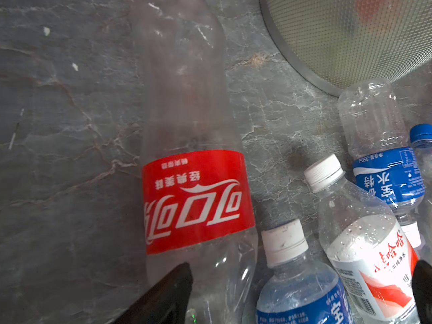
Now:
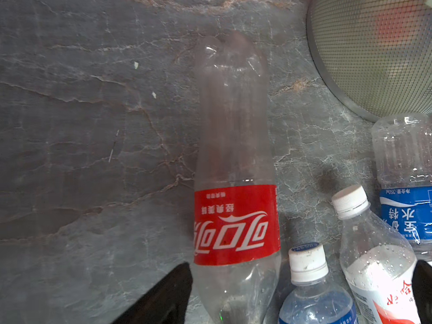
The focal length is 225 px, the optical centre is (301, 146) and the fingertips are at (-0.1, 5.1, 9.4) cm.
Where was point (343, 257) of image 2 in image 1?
[323, 233]
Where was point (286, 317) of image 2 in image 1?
[265, 306]
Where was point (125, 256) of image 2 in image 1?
[39, 269]
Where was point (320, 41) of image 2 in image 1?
[276, 12]
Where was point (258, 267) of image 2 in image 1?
[235, 245]
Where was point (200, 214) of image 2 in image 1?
[154, 190]
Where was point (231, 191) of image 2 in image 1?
[194, 157]
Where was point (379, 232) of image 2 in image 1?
[357, 204]
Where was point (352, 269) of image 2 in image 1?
[333, 244]
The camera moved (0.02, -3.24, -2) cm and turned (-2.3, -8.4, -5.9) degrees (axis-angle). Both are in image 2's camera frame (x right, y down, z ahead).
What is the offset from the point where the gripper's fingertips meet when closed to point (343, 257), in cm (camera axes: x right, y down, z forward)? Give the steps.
In image 1: (323, 233)
Lens distortion: small, but non-square pixels can throw off triangulation
Depth by eye ≈ 21.0 cm
Right of the camera ≈ 3.9 cm
Down from the camera ≈ 9.6 cm
Offset = (right, down, depth) − fingertips = (3.9, 9.6, 21.0) − (-0.1, 5.1, 9.4) = (4.0, 4.5, 11.6) cm
Between the fingers? no
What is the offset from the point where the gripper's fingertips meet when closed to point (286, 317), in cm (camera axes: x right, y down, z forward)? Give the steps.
In image 1: (265, 306)
Lens distortion: small, but non-square pixels can throw off triangulation
Depth by eye ≈ 16.8 cm
Right of the camera ≈ -1.1 cm
Down from the camera ≈ 11.9 cm
Offset = (right, down, depth) − fingertips = (-1.1, 11.9, 16.8) − (-0.1, 5.1, 9.4) = (-1.0, 6.8, 7.4) cm
Between the fingers? no
